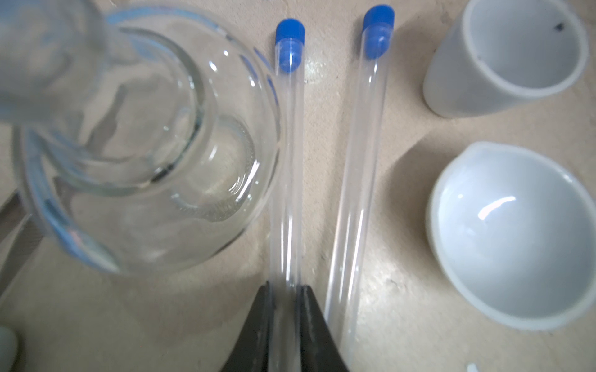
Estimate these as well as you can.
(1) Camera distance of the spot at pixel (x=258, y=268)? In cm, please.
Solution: 10.1 centimeters
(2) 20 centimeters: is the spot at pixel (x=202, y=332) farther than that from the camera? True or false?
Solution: False
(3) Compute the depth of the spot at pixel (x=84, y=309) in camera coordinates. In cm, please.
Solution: 9.8 centimeters
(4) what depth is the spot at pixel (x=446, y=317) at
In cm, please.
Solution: 9.7 centimeters
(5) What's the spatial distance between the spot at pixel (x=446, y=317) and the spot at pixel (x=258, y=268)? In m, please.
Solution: 0.091 meters
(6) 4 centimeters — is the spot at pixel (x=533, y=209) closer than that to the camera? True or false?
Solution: False
